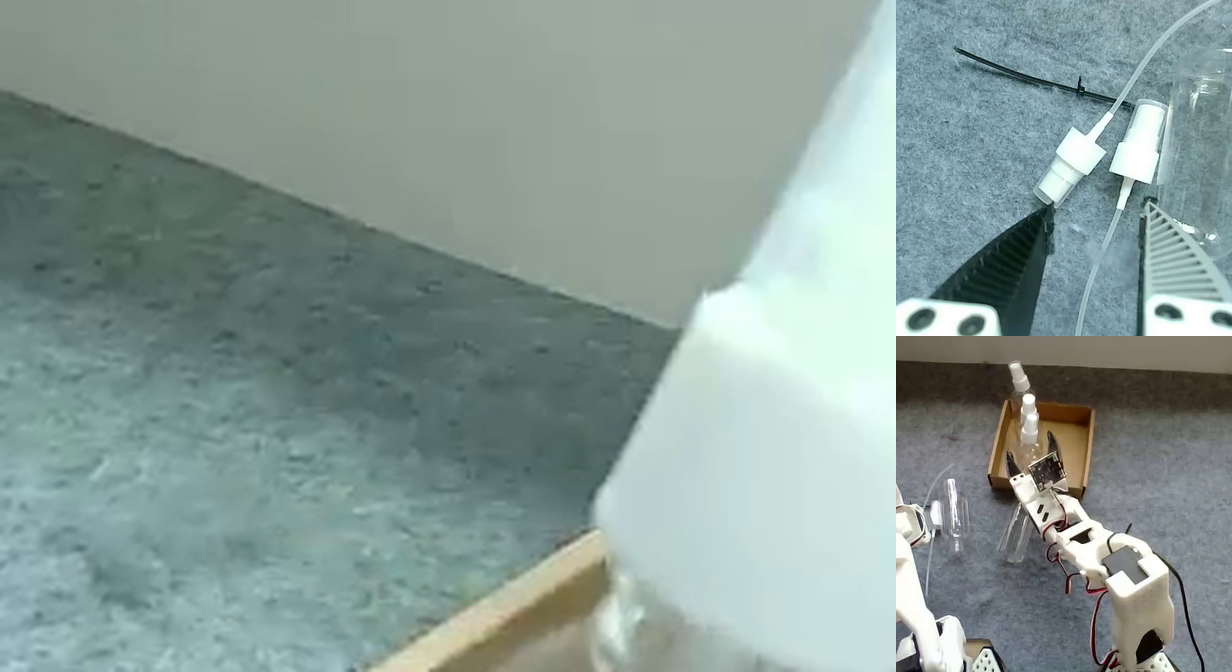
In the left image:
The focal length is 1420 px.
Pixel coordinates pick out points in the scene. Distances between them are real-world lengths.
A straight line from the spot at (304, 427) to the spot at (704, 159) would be 12.8 cm long.
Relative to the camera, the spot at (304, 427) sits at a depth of 32.4 cm.
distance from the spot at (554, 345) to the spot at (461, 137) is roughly 7.6 cm
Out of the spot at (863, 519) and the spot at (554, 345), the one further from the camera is the spot at (554, 345).
